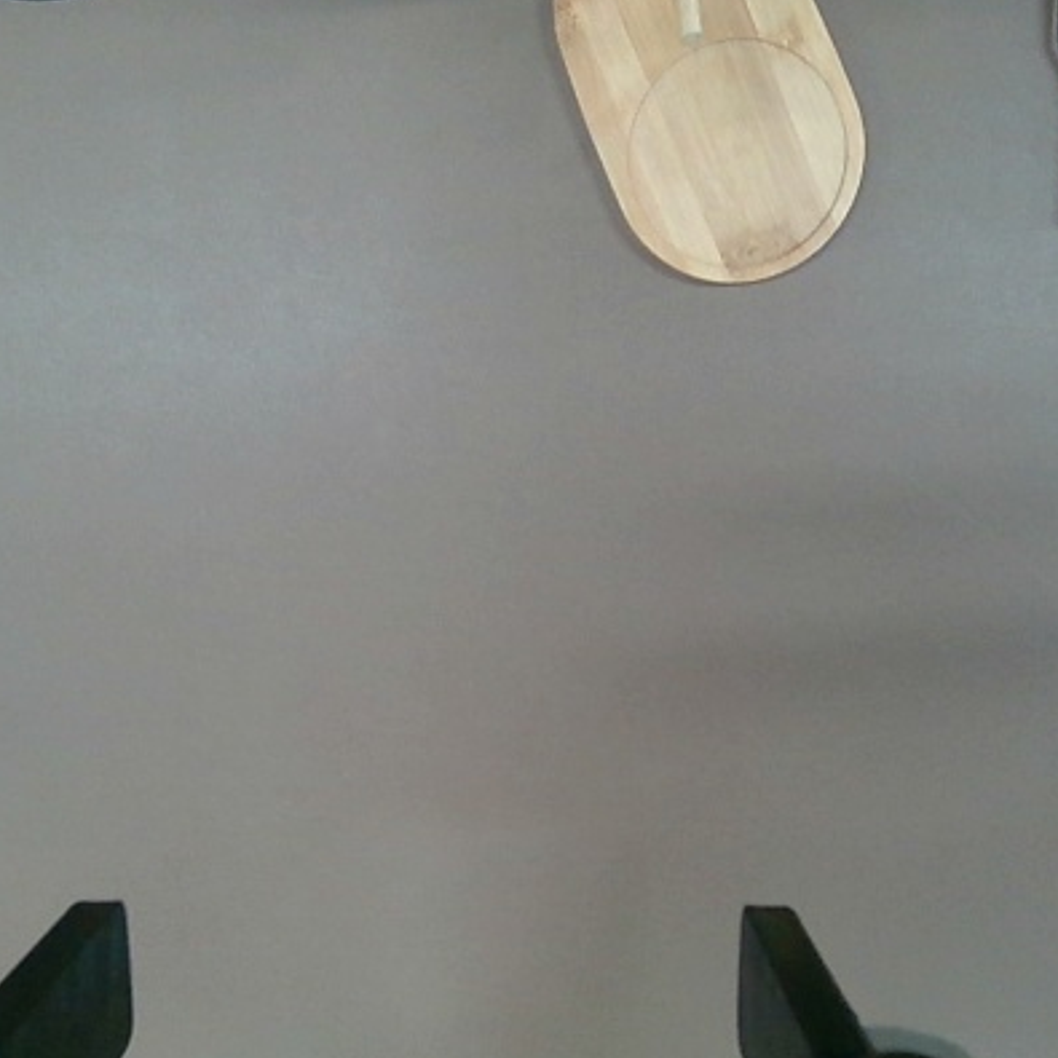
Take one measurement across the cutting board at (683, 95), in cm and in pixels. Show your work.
Actual size ≈ 13.7 cm
Endpoints: (589, 133), (828, 38)
Size in the image = √((828 - 589)² + (133 - 38)²) = 257 px
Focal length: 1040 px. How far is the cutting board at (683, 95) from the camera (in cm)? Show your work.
Depth = focal length × actual size / size in the image = 1040 × 13.7 / 257 = 55.4 cm
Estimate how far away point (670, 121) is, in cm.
56.7
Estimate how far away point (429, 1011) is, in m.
0.676
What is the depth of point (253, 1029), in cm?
68.4
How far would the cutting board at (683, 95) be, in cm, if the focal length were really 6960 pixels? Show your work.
Depth = focal length × actual size / size in the image = 6960 × 13.7 / 257 = 371.0 cm
